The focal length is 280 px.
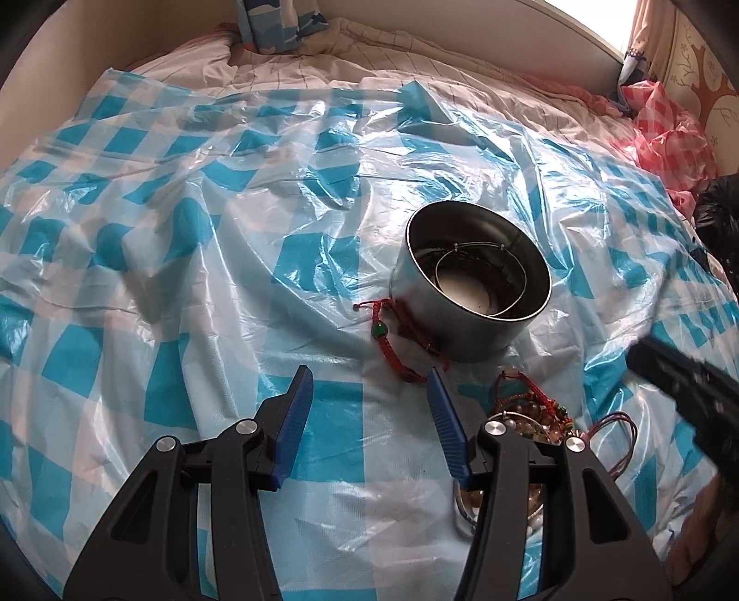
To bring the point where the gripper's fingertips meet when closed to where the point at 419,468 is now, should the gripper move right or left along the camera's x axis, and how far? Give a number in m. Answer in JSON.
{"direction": "right", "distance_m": 0.026}

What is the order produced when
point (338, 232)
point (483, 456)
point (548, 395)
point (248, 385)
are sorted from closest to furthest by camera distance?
point (483, 456) < point (248, 385) < point (548, 395) < point (338, 232)

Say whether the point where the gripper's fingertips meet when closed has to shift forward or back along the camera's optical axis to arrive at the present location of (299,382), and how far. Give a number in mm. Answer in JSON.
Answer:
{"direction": "back", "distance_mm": 25}

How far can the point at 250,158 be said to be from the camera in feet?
0.91

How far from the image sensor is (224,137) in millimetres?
310

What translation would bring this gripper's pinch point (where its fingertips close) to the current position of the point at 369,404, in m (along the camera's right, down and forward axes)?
(0.002, 0.019, 0.012)

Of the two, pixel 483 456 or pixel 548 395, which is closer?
pixel 483 456

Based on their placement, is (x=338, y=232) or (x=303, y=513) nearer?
(x=303, y=513)

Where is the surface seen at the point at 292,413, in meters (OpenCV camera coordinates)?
(-0.025, 0.038, 0.090)

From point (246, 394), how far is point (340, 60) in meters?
0.78

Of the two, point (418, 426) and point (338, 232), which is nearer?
point (418, 426)

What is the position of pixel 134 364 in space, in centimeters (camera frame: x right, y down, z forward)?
(-14.8, 4.0, 13.3)

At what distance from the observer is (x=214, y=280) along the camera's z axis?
147 millimetres

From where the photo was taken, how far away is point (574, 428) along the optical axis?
141 millimetres

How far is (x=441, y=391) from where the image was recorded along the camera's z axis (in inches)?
3.89

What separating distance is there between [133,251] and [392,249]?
0.21 meters

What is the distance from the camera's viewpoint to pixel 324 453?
123 mm

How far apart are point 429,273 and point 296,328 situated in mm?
94

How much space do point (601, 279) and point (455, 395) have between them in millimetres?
230

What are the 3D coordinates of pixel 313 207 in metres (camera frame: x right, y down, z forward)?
(-0.045, -0.077, 0.226)

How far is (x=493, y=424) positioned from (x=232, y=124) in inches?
18.09

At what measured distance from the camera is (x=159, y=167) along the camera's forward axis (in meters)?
0.26

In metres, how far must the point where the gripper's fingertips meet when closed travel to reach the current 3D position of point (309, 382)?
0.03

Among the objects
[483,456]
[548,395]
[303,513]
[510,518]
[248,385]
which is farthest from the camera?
[548,395]

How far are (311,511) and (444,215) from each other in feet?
0.63

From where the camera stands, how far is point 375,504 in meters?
0.11

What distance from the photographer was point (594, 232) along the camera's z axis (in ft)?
0.78
